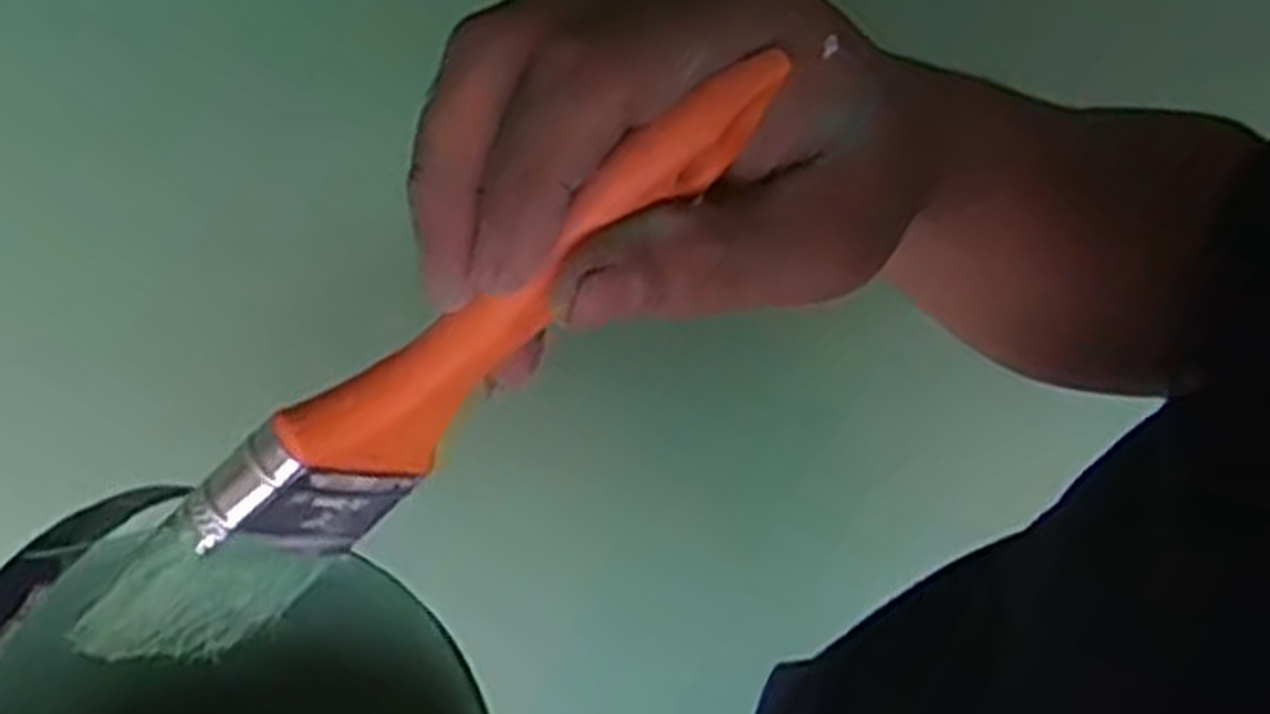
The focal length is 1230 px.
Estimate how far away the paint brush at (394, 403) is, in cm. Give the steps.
Opposite edges: (117, 662), (775, 50)
Real span across the view ≈ 18.2 cm
Apparent span = √((775 - 117)² + (662 - 50)²) = 899 px
Depth = focal length × real span / apparent span = 1230 × 18.2 / 899 = 24.9 cm
